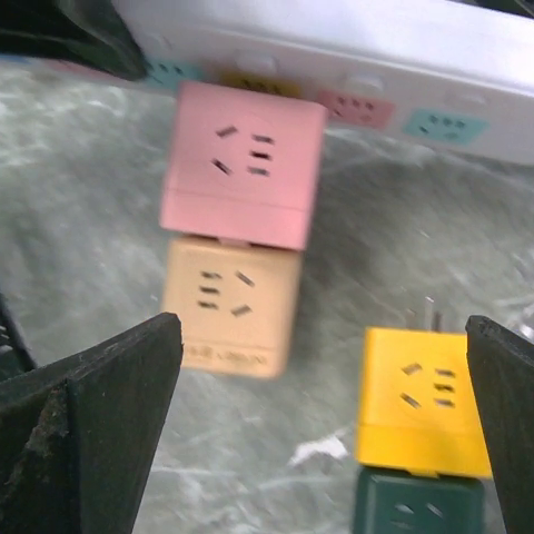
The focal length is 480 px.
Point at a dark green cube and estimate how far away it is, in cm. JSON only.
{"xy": [417, 505], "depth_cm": 20.6}
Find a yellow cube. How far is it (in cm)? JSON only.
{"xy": [415, 401], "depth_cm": 20.8}
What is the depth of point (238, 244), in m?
0.201
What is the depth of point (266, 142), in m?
0.193
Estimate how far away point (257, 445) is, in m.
0.271
